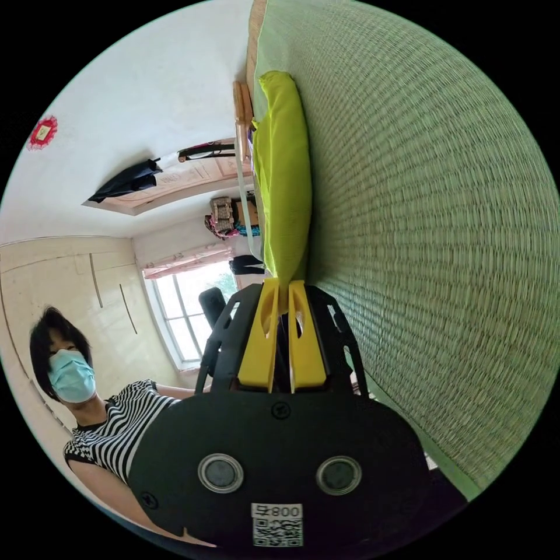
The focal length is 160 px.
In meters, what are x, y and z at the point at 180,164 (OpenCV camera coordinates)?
(-1.251, -1.565, 1.529)

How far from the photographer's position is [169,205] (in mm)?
2402

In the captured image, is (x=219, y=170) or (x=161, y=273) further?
(x=161, y=273)

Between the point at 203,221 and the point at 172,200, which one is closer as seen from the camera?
the point at 172,200

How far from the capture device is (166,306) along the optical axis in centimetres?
416.2

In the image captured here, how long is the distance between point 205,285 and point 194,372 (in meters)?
3.055

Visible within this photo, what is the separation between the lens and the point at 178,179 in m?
1.902

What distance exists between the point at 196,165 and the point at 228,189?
34.68 inches

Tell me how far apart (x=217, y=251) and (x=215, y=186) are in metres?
1.619

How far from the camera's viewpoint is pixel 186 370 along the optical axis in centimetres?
446.8

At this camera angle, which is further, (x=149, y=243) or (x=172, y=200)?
(x=149, y=243)

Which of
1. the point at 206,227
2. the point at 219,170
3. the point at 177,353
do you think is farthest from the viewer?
the point at 177,353

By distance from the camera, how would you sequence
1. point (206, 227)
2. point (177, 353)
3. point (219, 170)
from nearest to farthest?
1. point (219, 170)
2. point (206, 227)
3. point (177, 353)

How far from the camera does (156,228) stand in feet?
10.666

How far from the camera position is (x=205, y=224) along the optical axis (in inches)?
129.95

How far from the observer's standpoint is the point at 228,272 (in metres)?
4.057

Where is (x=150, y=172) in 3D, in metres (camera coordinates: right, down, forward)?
(-1.349, -1.200, 1.163)

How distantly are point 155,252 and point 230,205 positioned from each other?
237.4 centimetres

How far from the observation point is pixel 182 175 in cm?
184.0

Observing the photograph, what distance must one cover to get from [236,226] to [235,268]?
0.998 m

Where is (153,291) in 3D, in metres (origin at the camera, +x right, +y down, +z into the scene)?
(-3.620, 0.161, 3.942)

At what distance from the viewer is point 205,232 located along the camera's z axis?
3576 mm

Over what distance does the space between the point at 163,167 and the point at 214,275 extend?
290.7cm
